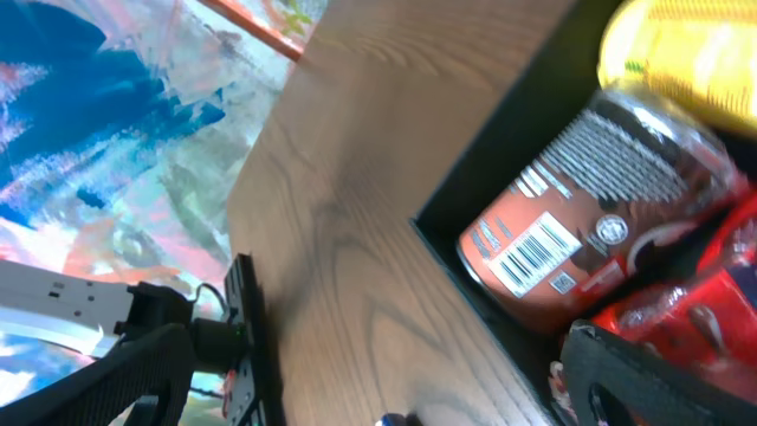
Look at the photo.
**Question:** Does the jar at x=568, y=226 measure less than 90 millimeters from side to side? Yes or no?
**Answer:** yes

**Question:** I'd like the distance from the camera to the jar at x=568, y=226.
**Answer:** 6.3 inches

